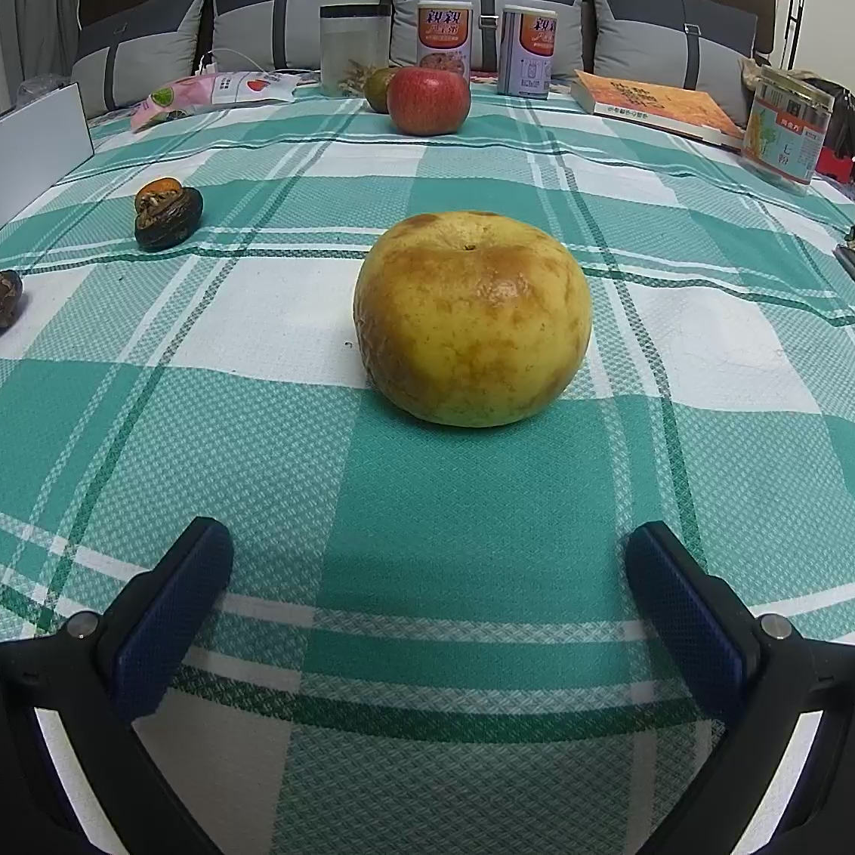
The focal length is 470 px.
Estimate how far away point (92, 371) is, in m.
0.15
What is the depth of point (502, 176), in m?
0.27
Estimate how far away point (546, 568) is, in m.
0.10
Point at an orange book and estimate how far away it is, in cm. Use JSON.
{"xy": [674, 109], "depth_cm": 42.4}
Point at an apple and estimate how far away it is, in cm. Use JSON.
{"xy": [473, 311], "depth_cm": 10.1}
